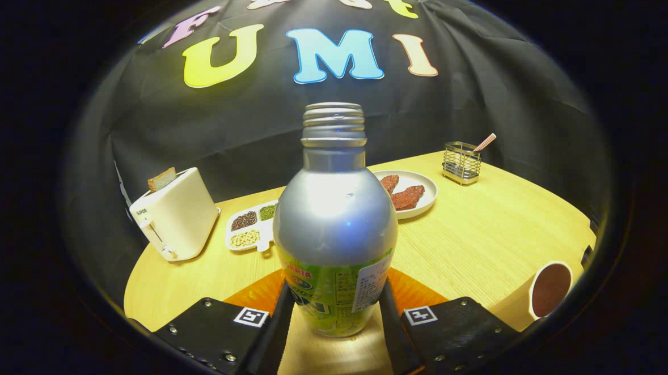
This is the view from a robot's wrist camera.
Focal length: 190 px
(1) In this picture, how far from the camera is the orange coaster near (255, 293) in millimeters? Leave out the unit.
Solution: 92
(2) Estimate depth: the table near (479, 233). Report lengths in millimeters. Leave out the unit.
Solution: 233
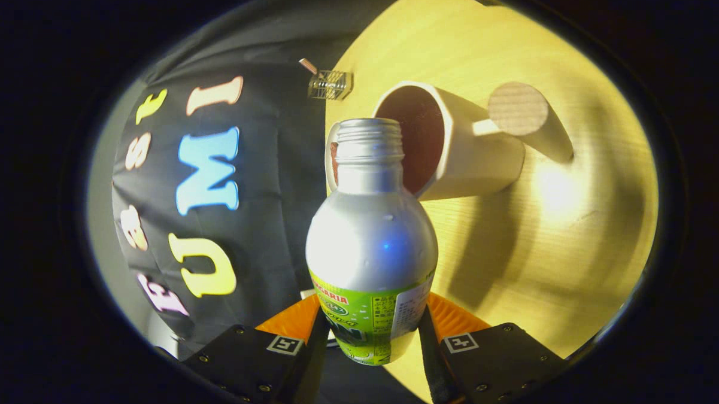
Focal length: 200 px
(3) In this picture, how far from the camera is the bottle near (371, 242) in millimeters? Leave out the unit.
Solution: 72
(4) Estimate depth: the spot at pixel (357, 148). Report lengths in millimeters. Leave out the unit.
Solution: 77
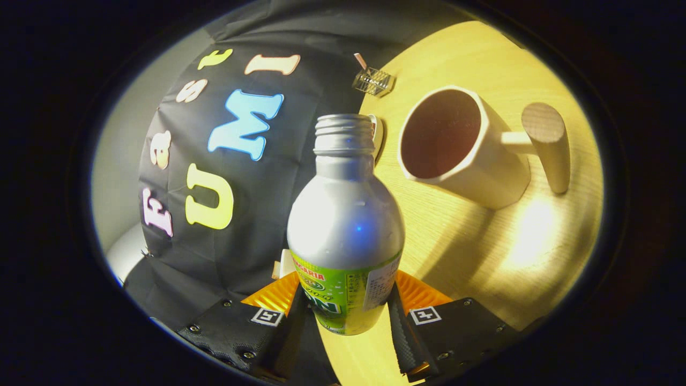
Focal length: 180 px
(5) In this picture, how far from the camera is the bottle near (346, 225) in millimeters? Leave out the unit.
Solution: 73
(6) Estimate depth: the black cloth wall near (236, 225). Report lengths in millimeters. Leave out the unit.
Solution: 691
